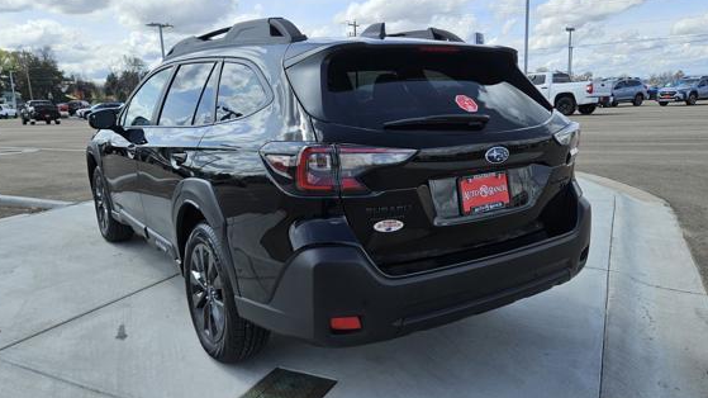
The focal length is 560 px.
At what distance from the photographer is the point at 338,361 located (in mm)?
3094

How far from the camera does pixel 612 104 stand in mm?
34220

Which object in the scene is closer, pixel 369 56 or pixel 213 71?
pixel 369 56

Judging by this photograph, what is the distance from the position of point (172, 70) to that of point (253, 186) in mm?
1776

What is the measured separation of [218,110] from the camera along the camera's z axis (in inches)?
120

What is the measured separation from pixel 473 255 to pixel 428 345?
88 cm

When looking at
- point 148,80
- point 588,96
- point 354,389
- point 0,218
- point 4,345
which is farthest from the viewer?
point 588,96

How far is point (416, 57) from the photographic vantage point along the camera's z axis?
8.93ft

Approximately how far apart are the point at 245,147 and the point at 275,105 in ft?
0.80

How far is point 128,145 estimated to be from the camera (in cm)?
418

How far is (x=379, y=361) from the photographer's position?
10.1 ft

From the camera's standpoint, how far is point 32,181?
9.52 meters

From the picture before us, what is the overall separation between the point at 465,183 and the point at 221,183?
1.16 m

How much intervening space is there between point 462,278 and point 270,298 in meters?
0.84

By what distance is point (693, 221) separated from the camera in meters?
5.81

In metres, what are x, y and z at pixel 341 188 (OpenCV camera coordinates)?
(-0.05, -0.04, 2.24)

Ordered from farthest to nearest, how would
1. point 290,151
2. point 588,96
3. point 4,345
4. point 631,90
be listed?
1. point 631,90
2. point 588,96
3. point 4,345
4. point 290,151

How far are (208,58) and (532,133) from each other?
1.90 metres

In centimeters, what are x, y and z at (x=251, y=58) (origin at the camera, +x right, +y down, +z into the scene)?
(-52, -71, 284)

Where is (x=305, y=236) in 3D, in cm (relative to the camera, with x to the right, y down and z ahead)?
(-19, 15, 226)

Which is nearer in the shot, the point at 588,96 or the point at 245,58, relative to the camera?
the point at 245,58

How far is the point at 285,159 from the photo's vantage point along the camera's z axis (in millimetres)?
2332

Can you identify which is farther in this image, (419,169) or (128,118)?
(128,118)
